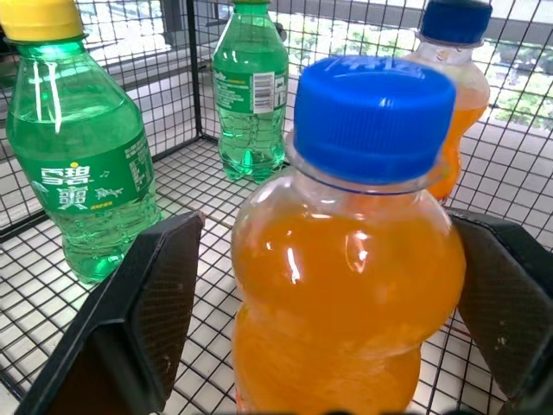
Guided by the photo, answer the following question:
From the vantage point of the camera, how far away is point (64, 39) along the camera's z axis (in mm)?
146

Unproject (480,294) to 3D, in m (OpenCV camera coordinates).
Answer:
(0.047, 0.020, 0.076)

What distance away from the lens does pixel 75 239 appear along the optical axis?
0.186 meters

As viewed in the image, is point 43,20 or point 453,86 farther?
point 43,20

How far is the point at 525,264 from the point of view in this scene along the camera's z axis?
6.4 cm

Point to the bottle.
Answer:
(346, 285)

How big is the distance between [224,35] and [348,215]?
242 mm

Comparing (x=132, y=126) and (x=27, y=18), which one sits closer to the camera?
(x=27, y=18)

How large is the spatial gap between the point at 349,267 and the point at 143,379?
0.148 ft

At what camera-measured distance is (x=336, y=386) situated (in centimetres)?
8.5

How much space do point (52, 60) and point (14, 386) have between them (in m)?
0.157

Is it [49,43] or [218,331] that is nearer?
[49,43]

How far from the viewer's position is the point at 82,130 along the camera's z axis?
0.519 ft

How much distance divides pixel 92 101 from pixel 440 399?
224 millimetres

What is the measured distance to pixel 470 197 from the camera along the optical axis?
0.311 m

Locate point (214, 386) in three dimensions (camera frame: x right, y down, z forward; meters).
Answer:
(-0.029, 0.091, 0.171)

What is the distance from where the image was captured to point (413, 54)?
185 mm

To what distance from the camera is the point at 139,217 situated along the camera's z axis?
20.0 centimetres
